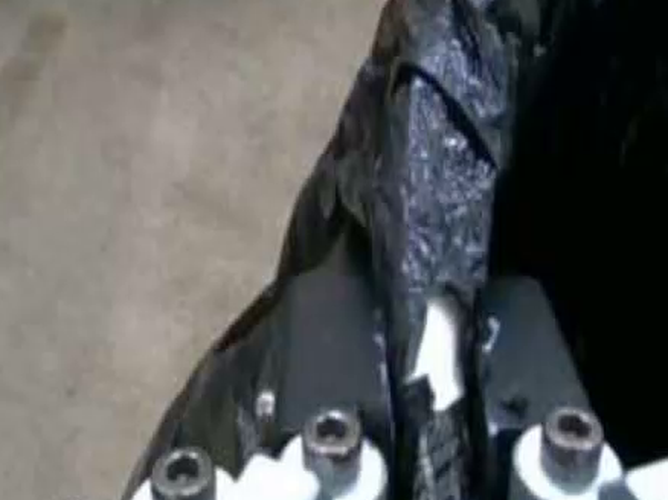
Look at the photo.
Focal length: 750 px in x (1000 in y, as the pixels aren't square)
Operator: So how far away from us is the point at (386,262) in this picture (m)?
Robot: 0.113 m.
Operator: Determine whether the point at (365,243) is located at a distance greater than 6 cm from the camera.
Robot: Yep.
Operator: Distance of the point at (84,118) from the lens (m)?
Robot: 0.867 m.
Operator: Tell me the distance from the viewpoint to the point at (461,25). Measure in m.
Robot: 0.133 m.
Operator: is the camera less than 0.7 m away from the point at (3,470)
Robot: Yep.
